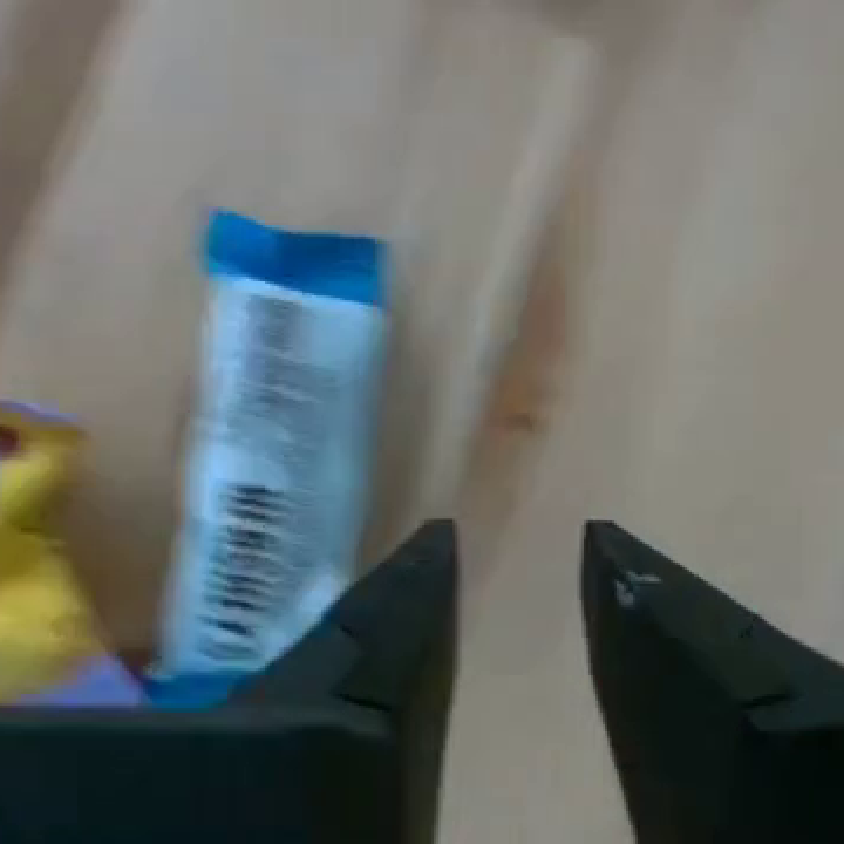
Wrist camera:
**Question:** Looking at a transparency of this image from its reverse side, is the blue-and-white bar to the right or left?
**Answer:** right

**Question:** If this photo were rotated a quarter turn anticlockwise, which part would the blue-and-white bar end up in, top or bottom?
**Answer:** bottom

